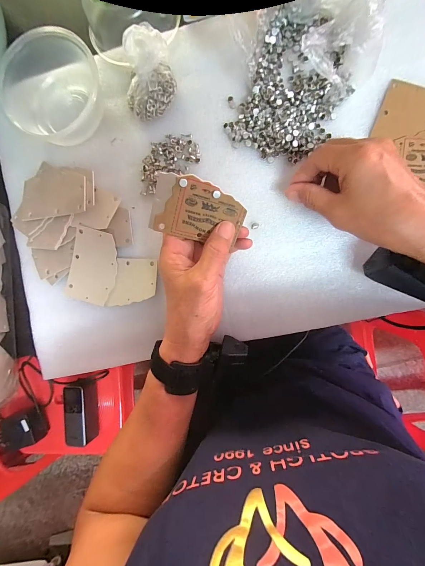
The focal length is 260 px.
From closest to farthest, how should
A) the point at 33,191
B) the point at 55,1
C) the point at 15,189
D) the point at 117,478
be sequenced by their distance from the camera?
1. the point at 117,478
2. the point at 33,191
3. the point at 15,189
4. the point at 55,1

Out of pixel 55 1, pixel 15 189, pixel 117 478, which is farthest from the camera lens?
pixel 55 1

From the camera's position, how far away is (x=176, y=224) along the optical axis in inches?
9.54

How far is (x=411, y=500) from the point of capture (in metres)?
0.152

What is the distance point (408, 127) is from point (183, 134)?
240 millimetres

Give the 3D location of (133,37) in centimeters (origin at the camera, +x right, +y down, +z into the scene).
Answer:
(-7.8, -24.4, 25.7)

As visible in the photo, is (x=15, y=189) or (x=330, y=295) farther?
(x=15, y=189)

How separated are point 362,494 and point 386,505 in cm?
1.3

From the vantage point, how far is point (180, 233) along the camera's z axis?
248mm

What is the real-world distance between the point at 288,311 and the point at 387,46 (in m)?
0.297

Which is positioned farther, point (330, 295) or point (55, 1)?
point (55, 1)

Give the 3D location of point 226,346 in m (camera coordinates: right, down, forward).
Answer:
(0.016, 0.068, 0.279)

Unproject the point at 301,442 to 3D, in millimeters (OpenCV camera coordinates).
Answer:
(77, 138, 224)

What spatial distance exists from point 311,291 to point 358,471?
162 millimetres

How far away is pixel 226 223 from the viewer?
24.4 centimetres

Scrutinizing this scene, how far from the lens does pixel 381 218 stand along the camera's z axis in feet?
0.663

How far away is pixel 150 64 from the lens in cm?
26.8

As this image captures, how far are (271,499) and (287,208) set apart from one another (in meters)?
0.258

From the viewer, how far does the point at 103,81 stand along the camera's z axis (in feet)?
1.021

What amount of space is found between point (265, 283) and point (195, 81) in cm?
24.7

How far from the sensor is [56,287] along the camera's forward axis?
0.318 m

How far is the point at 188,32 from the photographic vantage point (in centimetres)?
30.3
